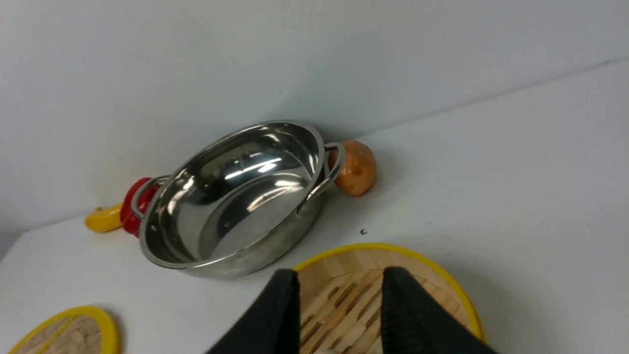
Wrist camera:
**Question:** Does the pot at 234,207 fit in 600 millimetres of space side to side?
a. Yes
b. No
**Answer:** a

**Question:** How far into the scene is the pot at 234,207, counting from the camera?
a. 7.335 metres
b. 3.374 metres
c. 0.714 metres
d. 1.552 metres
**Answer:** c

